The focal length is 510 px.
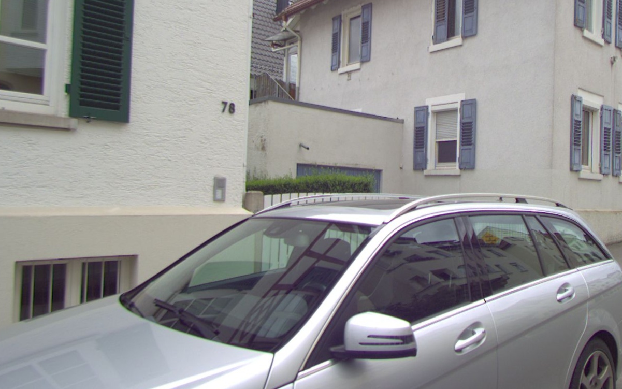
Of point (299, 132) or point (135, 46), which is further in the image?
point (299, 132)

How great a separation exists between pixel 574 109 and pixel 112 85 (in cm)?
893

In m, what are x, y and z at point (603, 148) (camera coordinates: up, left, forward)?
(0.99, -6.57, 10.95)

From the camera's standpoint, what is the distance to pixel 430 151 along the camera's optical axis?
12290 mm

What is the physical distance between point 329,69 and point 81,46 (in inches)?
450

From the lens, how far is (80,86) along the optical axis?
476cm

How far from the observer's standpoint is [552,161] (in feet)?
31.9

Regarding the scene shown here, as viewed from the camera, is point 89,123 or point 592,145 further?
point 592,145

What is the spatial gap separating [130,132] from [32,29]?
1.21m

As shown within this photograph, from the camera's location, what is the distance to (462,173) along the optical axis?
37.6 feet

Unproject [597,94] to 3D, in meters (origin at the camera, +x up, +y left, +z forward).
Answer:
(2.12, -6.34, 10.74)

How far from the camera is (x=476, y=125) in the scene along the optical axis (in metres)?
11.1

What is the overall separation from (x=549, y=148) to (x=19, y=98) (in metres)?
8.83

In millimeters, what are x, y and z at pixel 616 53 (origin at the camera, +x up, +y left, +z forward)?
(3118, -7032, 11118)

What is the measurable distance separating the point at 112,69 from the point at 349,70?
34.9 ft

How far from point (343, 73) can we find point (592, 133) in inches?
278

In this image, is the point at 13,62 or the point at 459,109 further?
the point at 459,109

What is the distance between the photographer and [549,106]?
977 cm

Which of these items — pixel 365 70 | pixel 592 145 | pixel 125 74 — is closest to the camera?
pixel 125 74

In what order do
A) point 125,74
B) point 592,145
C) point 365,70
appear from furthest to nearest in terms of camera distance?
point 365,70 > point 592,145 > point 125,74

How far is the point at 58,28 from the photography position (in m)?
4.88

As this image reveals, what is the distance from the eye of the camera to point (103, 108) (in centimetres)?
488

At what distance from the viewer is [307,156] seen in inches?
441
